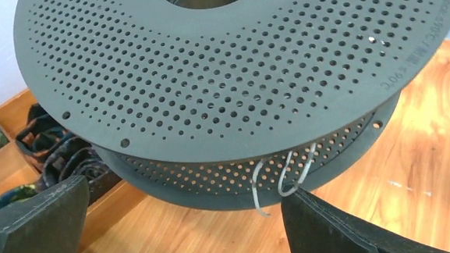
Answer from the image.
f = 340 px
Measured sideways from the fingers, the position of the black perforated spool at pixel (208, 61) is 0.01 metres to the right.
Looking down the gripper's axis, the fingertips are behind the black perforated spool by 0.03 metres.
